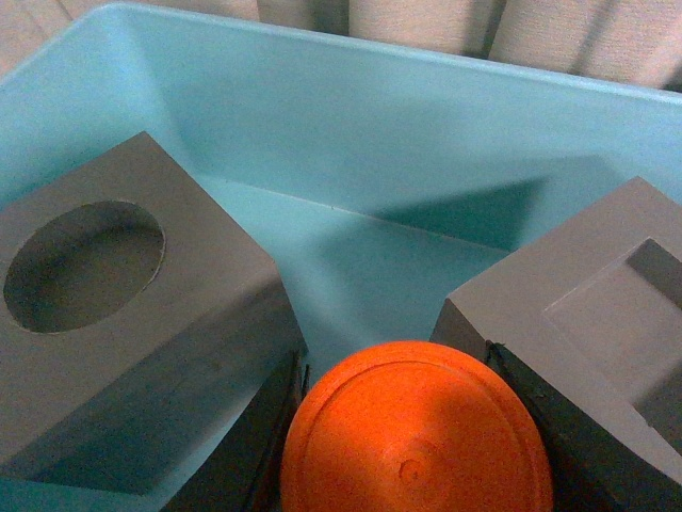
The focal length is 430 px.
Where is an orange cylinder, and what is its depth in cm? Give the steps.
Location: (418, 432)
Edge pixels: (290, 426), (536, 426)
Size in pixels = 536 - 290 = 246 px
Physical size: about 4.4 cm
Depth = focal length * physical size / size in pixels = 430 * 4.4 / 246 = 7.7 cm
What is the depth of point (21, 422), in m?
0.117
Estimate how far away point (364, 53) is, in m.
0.184
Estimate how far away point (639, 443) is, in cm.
10.8
